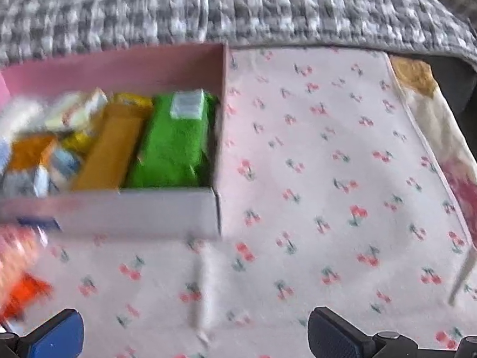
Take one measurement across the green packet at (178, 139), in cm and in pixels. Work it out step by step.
True size: about 4.3 cm
Edge pixels: (143, 136), (207, 143)
Size in pixels = sqrt((207 - 143)^2 + (143 - 136)^2) = 64 px
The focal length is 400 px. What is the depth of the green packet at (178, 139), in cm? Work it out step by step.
Distance = focal length * true size / size in pixels = 400 * 4.3 / 64 = 26.9 cm
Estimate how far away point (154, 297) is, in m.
0.239
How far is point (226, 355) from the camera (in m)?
0.210
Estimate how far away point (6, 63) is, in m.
0.407
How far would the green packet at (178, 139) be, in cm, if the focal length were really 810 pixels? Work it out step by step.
Distance = focal length * true size / size in pixels = 810 * 4.3 / 64 = 54.4 cm
